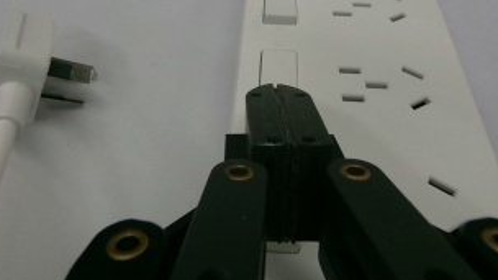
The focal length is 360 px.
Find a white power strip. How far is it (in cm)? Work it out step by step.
Location: (346, 38)
Edges: (238, 80), (469, 89)
Apparent span = √((469 − 238)² + (89 − 80)²) = 231 px
Actual span ≈ 8.3 cm
Distance = focal length × actual span / apparent span = 360 × 8.3 / 231 = 12.9 cm
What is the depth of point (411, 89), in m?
0.127
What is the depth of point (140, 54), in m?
0.170
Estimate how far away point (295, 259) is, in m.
0.082
